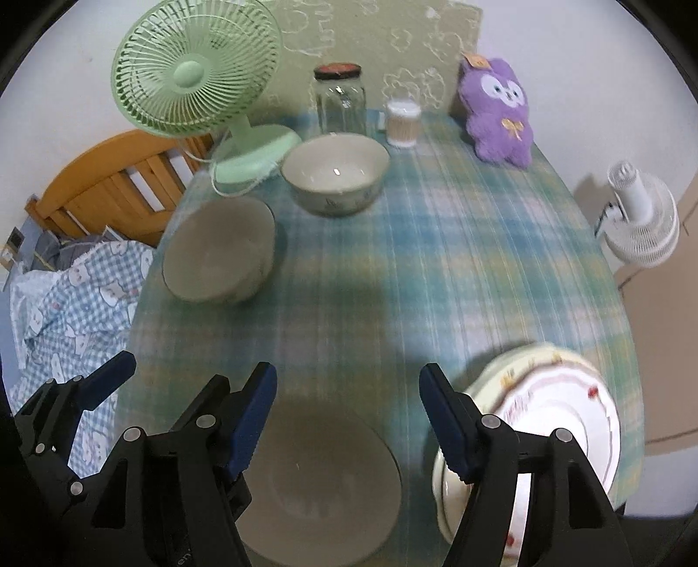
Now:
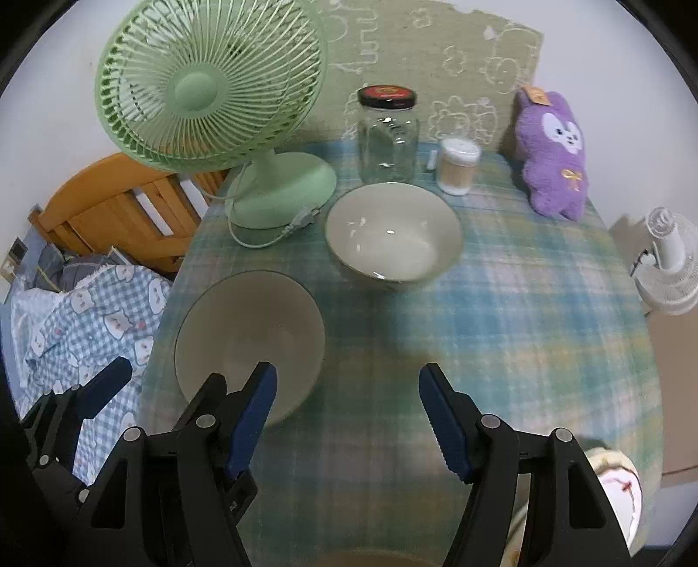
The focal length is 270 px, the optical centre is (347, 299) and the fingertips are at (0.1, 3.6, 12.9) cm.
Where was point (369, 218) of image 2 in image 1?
[319, 161]
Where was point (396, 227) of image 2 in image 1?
[341, 166]
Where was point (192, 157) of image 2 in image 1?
[184, 122]
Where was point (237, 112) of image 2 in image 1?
[217, 87]
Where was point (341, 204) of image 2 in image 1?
[297, 151]
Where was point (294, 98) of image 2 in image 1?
[259, 76]
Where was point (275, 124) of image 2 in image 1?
[245, 96]
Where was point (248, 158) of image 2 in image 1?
[226, 125]
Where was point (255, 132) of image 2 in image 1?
[230, 102]
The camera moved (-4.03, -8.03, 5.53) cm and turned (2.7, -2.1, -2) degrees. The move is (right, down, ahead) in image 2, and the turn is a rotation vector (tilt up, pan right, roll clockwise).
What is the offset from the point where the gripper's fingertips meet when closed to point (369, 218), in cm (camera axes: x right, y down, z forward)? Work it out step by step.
In image 1: (319, 161)
Lens distortion: too large to triangulate
Depth by eye ≈ 26.5 cm
Right of the camera ≈ 2.2 cm
Down from the camera ≈ -8.2 cm
Offset = (right, down, depth) - fingertips = (2.2, -8.2, 26.5) - (0.1, 3.6, 12.9) = (2.1, -11.8, 13.6) cm
Would the fingertips close on that exact spot? no
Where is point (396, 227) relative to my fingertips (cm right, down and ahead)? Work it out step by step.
In image 1: (341, 166)
Lens distortion: too large to triangulate
Depth by eye ≈ 27.0 cm
Right of the camera ≈ 5.1 cm
Down from the camera ≈ -7.5 cm
Offset = (right, down, depth) - fingertips = (5.1, -7.5, 27.0) - (0.1, 3.6, 12.9) = (5.0, -11.1, 14.1) cm
Would the fingertips close on that exact spot? no
